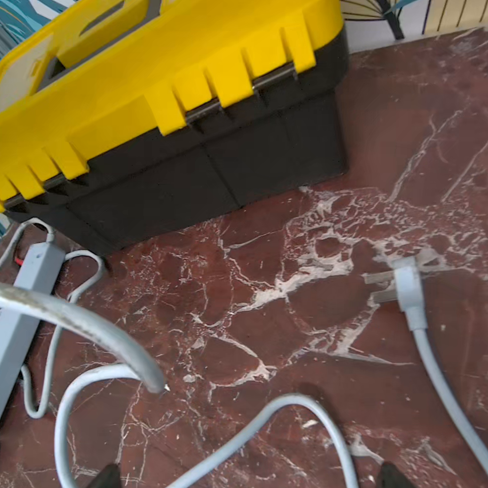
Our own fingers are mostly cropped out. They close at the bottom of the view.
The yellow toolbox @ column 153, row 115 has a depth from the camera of 25.1 centimeters.
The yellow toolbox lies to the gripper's left.
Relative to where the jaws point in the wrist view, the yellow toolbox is 8.6 centimeters up.
